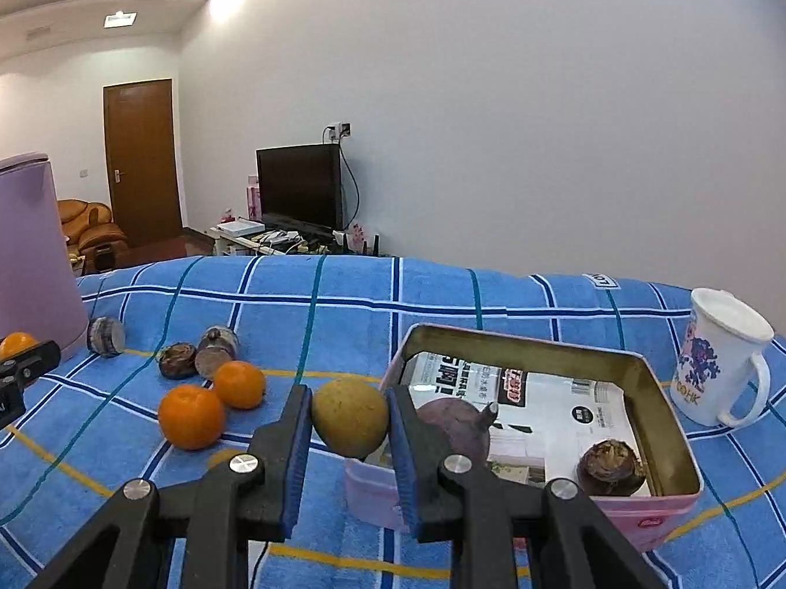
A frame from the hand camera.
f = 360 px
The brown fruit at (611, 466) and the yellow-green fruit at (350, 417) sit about 17cm from each other.
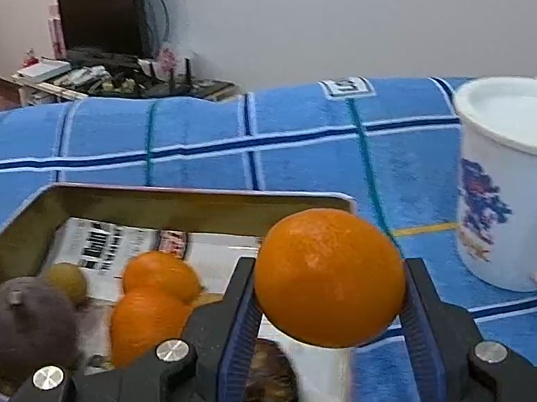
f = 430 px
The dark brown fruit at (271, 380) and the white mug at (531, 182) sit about 14cm from each other.
